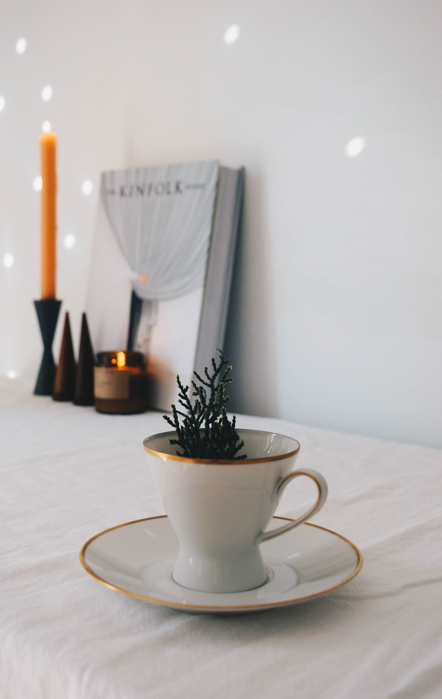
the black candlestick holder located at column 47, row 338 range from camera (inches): 43
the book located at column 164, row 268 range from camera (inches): 40
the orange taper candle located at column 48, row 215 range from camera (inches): 42
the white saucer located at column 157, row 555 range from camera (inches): 20
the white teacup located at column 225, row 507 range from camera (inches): 18
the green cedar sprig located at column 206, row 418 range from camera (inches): 19
